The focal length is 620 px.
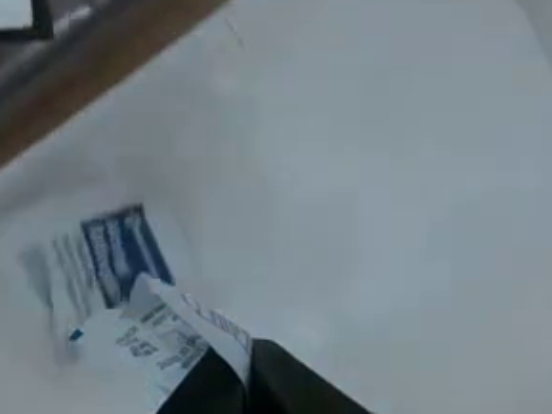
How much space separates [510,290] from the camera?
177 mm

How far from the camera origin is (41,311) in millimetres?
153

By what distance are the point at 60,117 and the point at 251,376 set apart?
0.301ft

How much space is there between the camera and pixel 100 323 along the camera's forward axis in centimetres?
15.3

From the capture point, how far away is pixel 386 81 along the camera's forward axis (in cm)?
16.4

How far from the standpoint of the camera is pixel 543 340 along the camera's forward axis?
0.594 ft

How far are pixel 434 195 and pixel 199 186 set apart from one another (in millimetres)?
61

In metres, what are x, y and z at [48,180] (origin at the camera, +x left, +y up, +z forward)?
(0.058, 0.007, 0.152)

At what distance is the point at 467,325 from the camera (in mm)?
177

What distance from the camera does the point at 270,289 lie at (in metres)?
0.167

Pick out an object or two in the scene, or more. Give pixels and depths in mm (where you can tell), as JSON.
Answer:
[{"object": "blue-printed sachet", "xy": [100, 269], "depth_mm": 152}, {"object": "white sachet", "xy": [180, 325]}]

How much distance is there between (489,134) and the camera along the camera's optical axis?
17.1 cm

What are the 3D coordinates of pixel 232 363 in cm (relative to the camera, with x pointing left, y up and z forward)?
(0.7, -2.4, 9.2)

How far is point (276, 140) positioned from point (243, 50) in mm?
24

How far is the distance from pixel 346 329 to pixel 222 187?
0.169 ft
